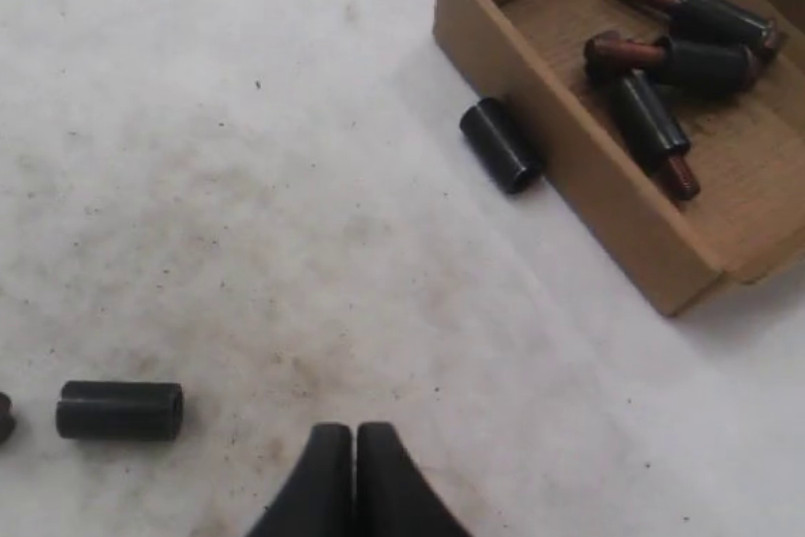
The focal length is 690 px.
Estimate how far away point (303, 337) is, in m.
0.233
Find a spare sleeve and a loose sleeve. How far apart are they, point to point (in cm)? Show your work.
Spare sleeve: pixel (499, 144), depth: about 25.2 cm
Loose sleeve: pixel (120, 412), depth: about 20.5 cm
Difference in the image plane: about 15.1 cm
Depth difference = 25.2 - 20.5 = 4.7 cm
Straight-line distance = sqrt(difference in the image plane^2 + depth difference^2) = sqrt(15.1^2 + 4.7^2) = 15.8 cm
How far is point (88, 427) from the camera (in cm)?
20.5
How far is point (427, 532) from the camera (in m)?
0.082
